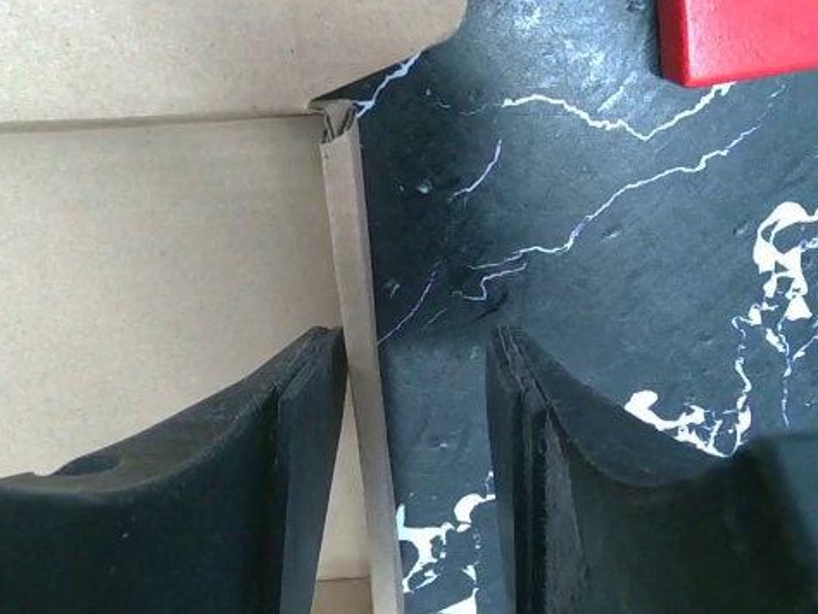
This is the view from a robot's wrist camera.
**Question:** In a 1x2 grid whose cells are indexed by increasing x, which cell contains the slim brown paper box at (x=114, y=240), column 0 or column 1?
**Answer:** column 0

**Question:** If the camera were level and pointing due south, would the slim brown paper box at (x=114, y=240) be toward the east or west?
**Answer:** east

